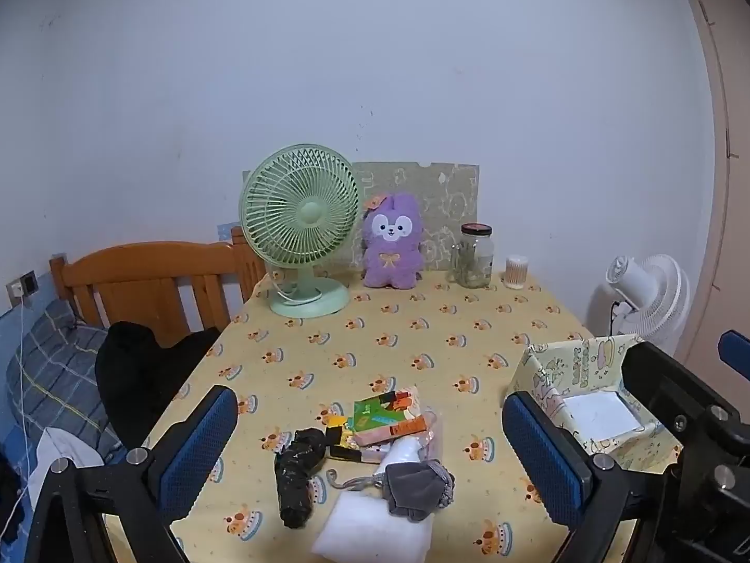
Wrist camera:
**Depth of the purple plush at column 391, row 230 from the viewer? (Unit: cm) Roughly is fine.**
71 centimeters

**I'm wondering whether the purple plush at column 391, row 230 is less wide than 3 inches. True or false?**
false

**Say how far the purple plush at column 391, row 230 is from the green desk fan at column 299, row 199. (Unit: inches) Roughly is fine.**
11 inches

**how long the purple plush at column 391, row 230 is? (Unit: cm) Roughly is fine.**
22 centimeters

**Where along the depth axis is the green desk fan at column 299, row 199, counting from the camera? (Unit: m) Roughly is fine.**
0.50 meters

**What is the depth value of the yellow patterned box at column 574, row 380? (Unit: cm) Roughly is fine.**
34 centimeters

